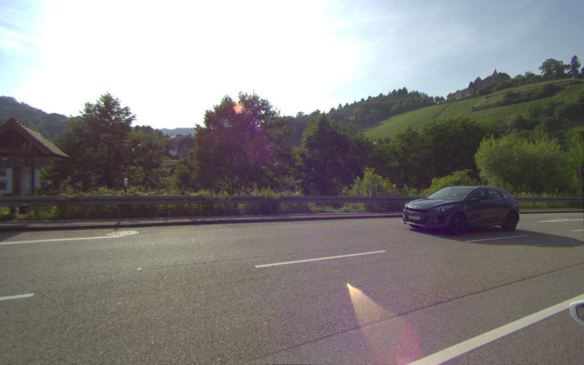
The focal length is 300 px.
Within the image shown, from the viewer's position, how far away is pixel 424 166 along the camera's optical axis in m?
54.6

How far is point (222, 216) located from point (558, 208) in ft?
66.3

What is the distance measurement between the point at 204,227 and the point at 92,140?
63.0ft

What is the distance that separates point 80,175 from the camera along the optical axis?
782 inches

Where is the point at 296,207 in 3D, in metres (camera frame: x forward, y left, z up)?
(13.44, -0.09, -0.97)

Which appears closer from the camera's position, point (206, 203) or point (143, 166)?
point (206, 203)

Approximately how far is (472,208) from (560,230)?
10.8 ft

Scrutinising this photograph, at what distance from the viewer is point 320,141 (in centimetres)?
3777

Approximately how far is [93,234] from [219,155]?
19.0 m

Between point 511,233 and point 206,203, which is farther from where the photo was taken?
point 206,203

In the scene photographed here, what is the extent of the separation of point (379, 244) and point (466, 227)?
470cm

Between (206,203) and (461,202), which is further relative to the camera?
(206,203)

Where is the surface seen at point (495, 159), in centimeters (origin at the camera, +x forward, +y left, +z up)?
(2662, -1784, 214)

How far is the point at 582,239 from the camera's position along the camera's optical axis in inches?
330

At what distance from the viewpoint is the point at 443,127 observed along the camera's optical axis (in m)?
58.9

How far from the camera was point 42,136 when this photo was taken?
36.2 feet

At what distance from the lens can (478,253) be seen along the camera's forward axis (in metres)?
6.43

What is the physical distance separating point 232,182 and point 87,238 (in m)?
21.7

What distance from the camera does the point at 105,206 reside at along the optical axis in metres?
10.4

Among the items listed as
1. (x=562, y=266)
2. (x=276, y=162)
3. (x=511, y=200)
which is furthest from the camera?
(x=276, y=162)

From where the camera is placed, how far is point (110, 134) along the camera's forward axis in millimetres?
22557

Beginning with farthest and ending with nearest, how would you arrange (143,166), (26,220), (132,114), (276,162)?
(276,162), (132,114), (143,166), (26,220)

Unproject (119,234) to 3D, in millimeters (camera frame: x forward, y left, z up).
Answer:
(7493, 4371, -1198)
